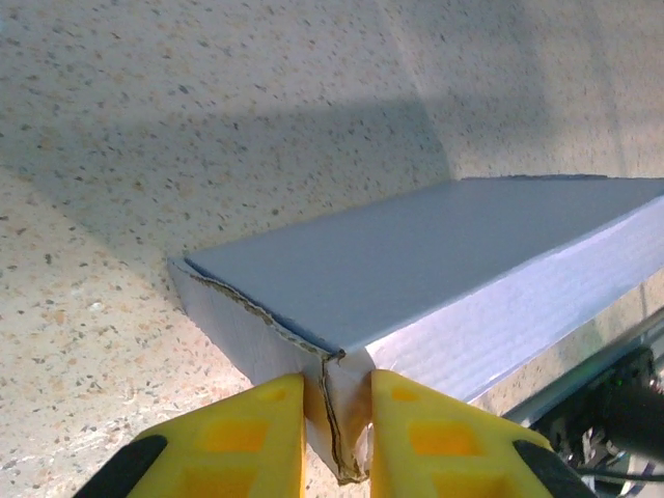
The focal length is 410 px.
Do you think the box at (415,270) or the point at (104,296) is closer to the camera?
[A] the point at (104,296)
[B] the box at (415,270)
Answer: B
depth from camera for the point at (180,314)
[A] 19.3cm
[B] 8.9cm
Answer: A
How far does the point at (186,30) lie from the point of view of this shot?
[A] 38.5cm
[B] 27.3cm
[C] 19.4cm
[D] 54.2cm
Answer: C
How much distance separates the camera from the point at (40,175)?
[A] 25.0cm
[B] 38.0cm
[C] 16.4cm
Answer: C
